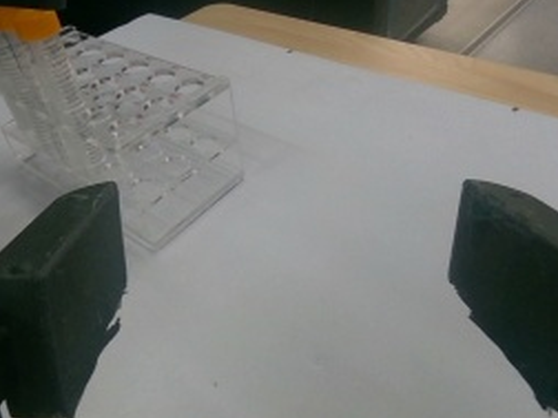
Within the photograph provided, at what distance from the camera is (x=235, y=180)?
0.310 meters

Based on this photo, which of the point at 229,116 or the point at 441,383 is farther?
the point at 229,116

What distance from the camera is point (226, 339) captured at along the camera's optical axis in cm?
22.8

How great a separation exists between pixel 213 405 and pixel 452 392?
0.332 ft

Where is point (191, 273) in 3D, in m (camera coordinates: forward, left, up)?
(0.260, 0.048, -0.035)

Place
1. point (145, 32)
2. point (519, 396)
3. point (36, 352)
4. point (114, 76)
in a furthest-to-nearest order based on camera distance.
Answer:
point (145, 32)
point (114, 76)
point (519, 396)
point (36, 352)

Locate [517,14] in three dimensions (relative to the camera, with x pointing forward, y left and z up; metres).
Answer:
(2.079, -0.997, 0.819)

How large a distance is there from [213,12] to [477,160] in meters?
0.398

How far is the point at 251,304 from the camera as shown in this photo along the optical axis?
0.243 metres

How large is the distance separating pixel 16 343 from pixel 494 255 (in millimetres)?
83

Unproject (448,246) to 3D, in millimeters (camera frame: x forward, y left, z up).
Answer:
(263, -90, -20)

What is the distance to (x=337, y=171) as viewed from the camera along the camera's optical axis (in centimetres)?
31.6

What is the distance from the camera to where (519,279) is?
86mm

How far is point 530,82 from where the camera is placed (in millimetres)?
417

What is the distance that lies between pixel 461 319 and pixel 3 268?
0.210 meters

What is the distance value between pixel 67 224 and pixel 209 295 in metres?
0.173

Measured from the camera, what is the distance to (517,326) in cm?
8.7

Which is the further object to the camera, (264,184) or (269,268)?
(264,184)

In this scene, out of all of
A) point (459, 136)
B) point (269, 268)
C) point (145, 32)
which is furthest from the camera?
point (145, 32)

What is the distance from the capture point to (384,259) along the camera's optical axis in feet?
0.852

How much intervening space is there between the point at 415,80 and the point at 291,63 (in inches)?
4.34

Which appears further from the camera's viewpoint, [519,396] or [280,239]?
[280,239]

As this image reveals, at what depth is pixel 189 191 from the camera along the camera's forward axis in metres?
0.305
